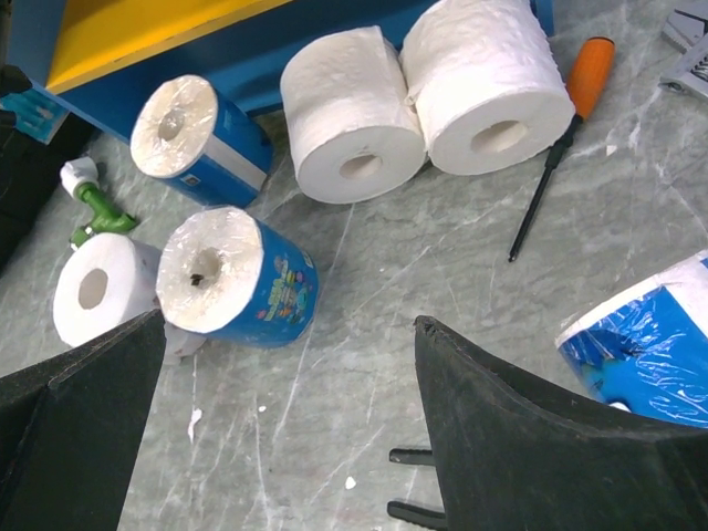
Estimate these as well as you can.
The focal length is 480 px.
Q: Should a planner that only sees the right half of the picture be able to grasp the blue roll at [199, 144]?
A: no
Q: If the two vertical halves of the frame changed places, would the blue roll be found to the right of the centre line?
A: yes
